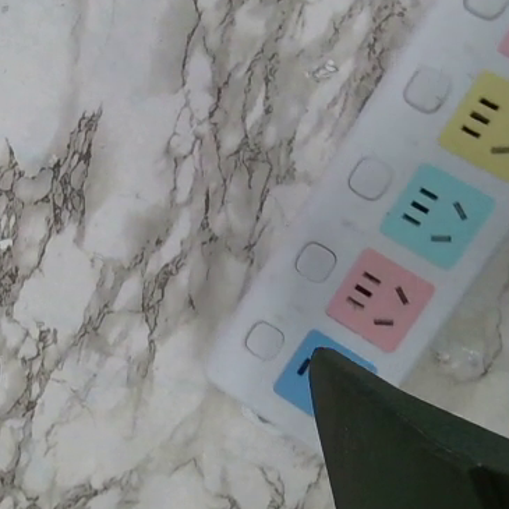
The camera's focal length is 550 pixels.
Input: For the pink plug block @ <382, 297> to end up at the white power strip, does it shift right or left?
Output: Right
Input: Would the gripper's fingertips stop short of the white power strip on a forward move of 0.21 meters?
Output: No
